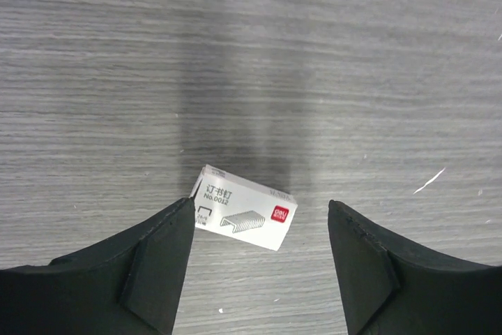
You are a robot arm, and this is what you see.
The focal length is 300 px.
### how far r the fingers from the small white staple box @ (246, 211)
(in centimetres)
1.5 cm in a straight line.

